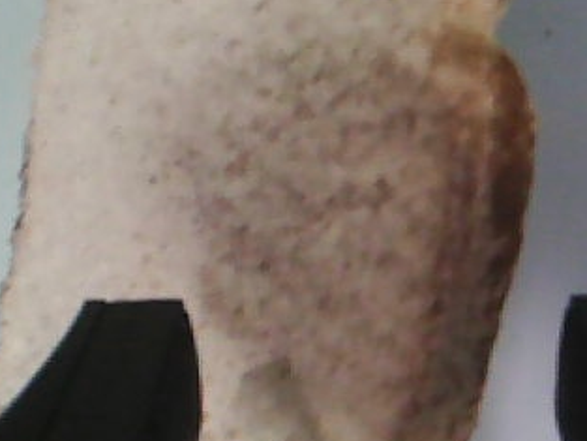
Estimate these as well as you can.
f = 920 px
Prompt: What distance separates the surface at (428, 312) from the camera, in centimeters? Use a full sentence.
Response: Along the camera's viewing axis, the surface at (428, 312) is 12.9 cm out.

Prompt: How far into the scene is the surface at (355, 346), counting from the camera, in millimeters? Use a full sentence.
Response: The surface at (355, 346) appears at a camera distance of 137 mm.

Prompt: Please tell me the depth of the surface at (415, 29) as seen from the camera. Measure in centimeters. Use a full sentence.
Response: The surface at (415, 29) appears at a camera distance of 12.3 cm.

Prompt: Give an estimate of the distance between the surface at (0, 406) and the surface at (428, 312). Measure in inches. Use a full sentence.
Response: The Euclidean distance from the surface at (0, 406) to the surface at (428, 312) measures 4.3 in.

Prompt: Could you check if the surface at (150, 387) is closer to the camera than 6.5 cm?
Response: No.

